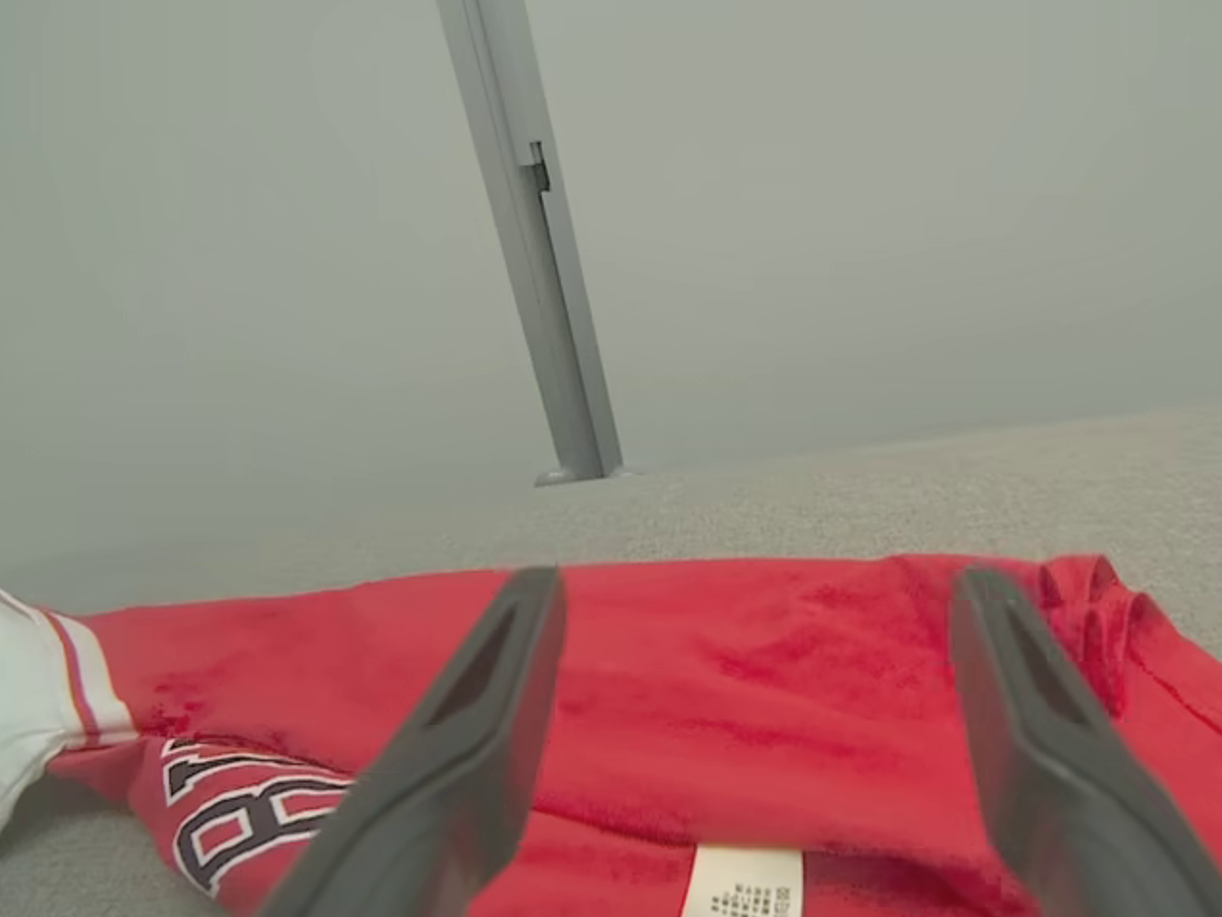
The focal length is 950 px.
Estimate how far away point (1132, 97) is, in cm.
65.8
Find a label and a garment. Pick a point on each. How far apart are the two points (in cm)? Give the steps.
Label: pixel (744, 879), depth ≈ 20.8 cm
Garment: pixel (752, 706), depth ≈ 24.8 cm
Gap in the image plane ≈ 3.0 cm
Depth gap = 24.8 − 20.8 = 4.0 cm
Distance = √(gap in the image plane² + depth gap²) = √(3.0² + 4.0²) = 5.0 cm
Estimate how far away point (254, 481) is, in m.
0.811
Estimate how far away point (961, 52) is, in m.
0.649
